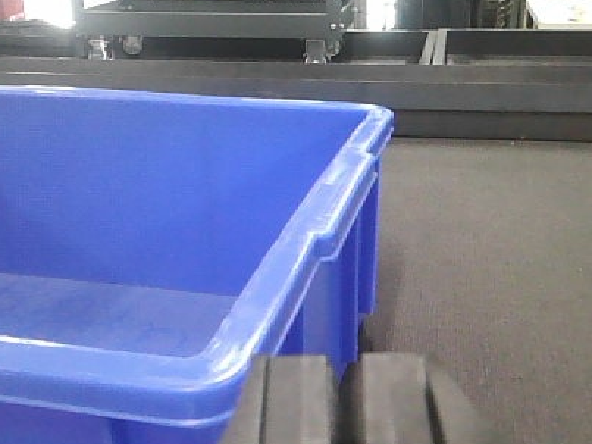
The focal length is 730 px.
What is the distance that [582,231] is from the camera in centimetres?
73.6

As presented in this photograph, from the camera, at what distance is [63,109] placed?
586mm

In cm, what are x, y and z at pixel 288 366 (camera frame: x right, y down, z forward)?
(-0.1, 2.1, 10.7)

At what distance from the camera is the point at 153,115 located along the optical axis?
0.569 metres

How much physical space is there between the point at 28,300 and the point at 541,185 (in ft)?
1.899

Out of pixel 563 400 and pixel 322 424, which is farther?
pixel 563 400

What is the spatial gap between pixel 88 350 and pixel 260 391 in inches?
6.19

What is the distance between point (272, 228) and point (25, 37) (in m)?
1.242

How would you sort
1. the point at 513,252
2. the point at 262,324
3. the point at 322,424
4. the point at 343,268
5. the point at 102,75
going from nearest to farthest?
1. the point at 322,424
2. the point at 262,324
3. the point at 343,268
4. the point at 513,252
5. the point at 102,75

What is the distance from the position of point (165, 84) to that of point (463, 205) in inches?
20.67

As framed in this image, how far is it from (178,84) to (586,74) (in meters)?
0.675

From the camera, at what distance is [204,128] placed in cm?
56.3

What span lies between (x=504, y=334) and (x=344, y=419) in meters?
0.497

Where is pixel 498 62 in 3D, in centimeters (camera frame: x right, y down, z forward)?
(51.2, -40.3, 180.2)

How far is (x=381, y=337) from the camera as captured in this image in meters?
0.569

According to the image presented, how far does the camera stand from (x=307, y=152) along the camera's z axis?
54.8 cm

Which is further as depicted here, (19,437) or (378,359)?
(19,437)

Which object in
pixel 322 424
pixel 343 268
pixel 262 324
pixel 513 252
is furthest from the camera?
pixel 513 252

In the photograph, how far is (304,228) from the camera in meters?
0.340

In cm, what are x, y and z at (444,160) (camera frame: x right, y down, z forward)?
(19.8, -8.2, 95.7)

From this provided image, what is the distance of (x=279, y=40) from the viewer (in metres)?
1.802

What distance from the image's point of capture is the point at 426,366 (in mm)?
107

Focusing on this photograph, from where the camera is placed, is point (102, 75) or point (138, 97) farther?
point (102, 75)
